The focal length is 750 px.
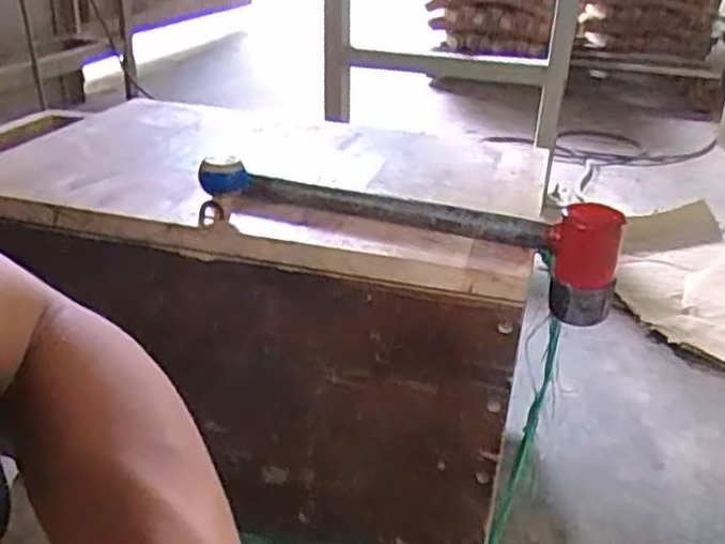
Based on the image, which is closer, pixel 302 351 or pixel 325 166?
pixel 302 351

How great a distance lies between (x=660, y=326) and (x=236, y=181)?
783mm

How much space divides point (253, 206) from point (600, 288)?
10.82 inches

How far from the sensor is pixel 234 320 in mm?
610

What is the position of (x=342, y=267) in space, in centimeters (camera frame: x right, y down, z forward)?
(-1.5, -0.4, 56.4)

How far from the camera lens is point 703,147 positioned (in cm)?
202.3

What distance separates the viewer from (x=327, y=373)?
598 mm

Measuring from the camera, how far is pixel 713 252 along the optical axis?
1.37 metres

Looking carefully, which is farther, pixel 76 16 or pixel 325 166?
pixel 76 16

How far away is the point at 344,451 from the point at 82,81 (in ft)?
6.99

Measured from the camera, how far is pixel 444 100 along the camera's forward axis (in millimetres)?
2701

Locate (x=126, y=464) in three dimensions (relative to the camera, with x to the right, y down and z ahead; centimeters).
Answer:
(-8.8, 7.1, 28.0)

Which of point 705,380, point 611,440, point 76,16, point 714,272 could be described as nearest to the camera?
point 611,440

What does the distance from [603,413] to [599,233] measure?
47.9cm

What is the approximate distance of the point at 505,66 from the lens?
166.1 centimetres

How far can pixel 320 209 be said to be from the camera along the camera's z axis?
61.6cm

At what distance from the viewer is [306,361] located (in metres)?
0.60

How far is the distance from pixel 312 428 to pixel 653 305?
0.77 meters

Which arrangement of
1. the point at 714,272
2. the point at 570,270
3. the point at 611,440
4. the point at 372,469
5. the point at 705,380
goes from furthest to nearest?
1. the point at 714,272
2. the point at 705,380
3. the point at 611,440
4. the point at 372,469
5. the point at 570,270

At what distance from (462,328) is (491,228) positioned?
0.271 feet

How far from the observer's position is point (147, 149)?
0.78 metres

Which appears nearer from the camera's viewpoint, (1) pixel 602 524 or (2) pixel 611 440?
(1) pixel 602 524

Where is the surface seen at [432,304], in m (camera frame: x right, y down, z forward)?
(0.052, 0.024, 0.555)
